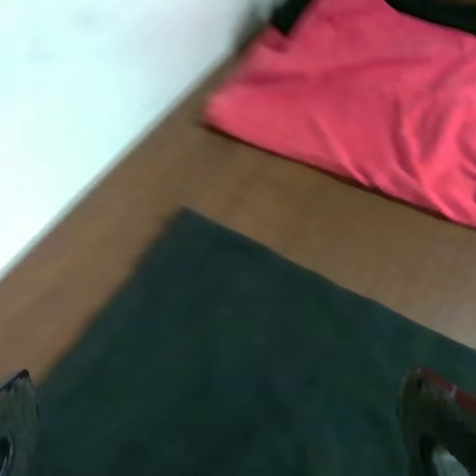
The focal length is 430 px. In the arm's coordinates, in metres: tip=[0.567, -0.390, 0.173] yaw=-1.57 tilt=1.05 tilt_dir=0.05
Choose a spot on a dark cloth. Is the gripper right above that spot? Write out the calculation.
Dark cloth: pixel (229, 376)
Going straight down, the gripper lands at: (238, 472)
Error right in the image ≈ -0.005 m
Error up in the image ≈ 0.053 m
Image right, in the arm's axes = (cos(yaw), sin(yaw)) = (cos(-1.57), sin(-1.57)) = (0.001, -1.000)
Image up, in the arm's axes = (-sin(yaw), cos(yaw)) = (1.000, 0.001)
Move = error right × image right + error up × image up = -0.005 × (0.001, -1.000) + 0.053 × (1.000, 0.001) = (0.053, 0.005) m
Target = tip + move = (0.567, -0.390) + (0.053, 0.005) = (0.620, -0.385) m
Length of the move = √(0.053² + 0.005²) = 0.053 m
Lined up (within 0.02 m)? 0.053 ≥ 0.02, so no
